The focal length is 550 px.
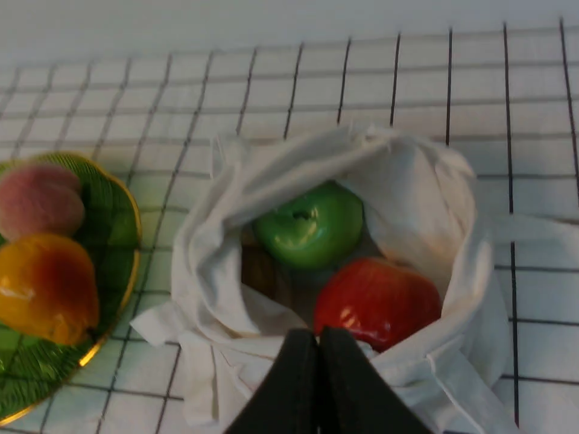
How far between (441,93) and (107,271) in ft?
1.077

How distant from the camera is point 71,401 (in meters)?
0.430

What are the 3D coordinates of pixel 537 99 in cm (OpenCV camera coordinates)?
(20.8, -9.9, 46.0)

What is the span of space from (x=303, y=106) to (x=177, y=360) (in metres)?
0.255

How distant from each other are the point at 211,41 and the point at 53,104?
188mm

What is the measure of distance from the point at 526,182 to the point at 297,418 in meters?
0.396

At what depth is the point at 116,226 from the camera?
0.475 m

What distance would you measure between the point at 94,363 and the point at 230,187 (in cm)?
19.4

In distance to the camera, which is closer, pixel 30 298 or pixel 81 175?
pixel 30 298

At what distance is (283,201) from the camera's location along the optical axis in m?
0.359

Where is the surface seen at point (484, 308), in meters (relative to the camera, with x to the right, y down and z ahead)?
(0.125, 0.059, 0.350)

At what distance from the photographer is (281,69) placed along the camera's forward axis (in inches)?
21.45

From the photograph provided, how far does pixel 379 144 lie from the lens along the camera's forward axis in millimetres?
369

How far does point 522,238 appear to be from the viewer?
15.91 inches

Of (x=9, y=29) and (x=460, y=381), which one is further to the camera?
(x=9, y=29)

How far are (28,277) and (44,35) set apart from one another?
326 millimetres

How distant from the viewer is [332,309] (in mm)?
339

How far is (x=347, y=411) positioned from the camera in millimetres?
82

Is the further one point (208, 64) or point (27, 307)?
point (208, 64)

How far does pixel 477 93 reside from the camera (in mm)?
476

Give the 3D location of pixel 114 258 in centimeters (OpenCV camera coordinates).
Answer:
(-14.7, 3.5, 46.5)
